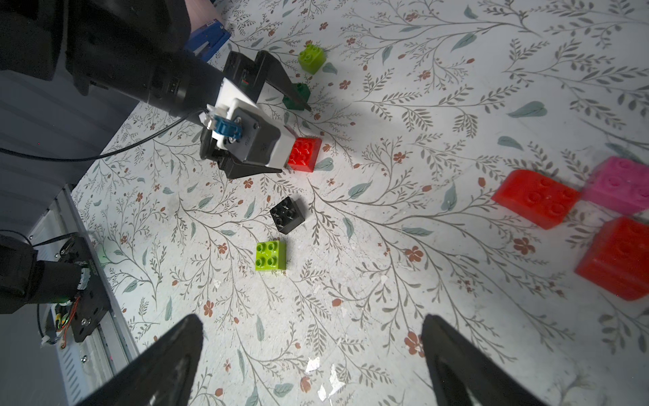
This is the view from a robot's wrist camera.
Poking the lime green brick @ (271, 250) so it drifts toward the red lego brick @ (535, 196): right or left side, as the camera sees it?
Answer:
left
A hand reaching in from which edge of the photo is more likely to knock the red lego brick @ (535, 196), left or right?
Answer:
right
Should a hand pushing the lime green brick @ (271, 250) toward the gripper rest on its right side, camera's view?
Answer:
no
